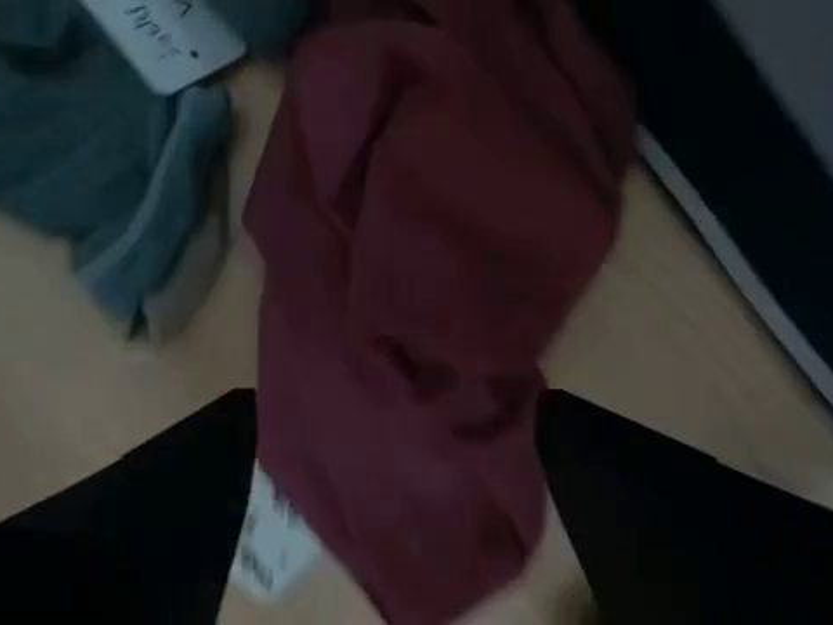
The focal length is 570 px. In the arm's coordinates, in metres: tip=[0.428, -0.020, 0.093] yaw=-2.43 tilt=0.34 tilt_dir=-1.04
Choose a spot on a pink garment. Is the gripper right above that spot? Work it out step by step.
Pink garment: at (436, 193)
Going straight down, the gripper lands at: (362, 367)
Gap right in the picture ≈ 0.021 m
Gap up in the picture ≈ 0.053 m
Picture right, in the arm's axes = (cos(yaw), sin(yaw)) = (cos(-2.43), sin(-2.43)) = (-0.757, -0.653)
Picture up, in the arm's axes = (-sin(yaw), cos(yaw)) = (0.653, -0.757)
Move = gap right * picture right + gap up * picture up = 0.021 * (-0.757, -0.653) + 0.053 * (0.653, -0.757) = (0.019, -0.054) m
Target = tip + move = (0.428, -0.020) + (0.019, -0.054) = (0.447, -0.074) m
Length of the move = sqrt(0.019^2 + (-0.054)^2) = 0.057 m
Lined up (within 0.02 m)? 0.057 >= 0.02, so no
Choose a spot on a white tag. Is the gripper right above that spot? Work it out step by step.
White tag: at (177, 44)
Going straight down, the gripper lands at: (362, 367)
Gap right in the picture ≈ -0.059 m
Gap up in the picture ≈ 0.101 m
Picture right, in the arm's axes = (cos(yaw), sin(yaw)) = (cos(-2.43), sin(-2.43)) = (-0.757, -0.653)
Picture up, in the arm's axes = (-sin(yaw), cos(yaw)) = (0.653, -0.757)
Move = gap right * picture right + gap up * picture up = -0.059 * (-0.757, -0.653) + 0.101 * (0.653, -0.757) = (0.111, -0.038) m
Target = tip + move = (0.428, -0.020) + (0.111, -0.038) = (0.539, -0.058) m
Length of the move = sqrt(0.111^2 + (-0.038)^2) = 0.117 m
Lined up (within 0.02 m)? 0.117 >= 0.02, so no
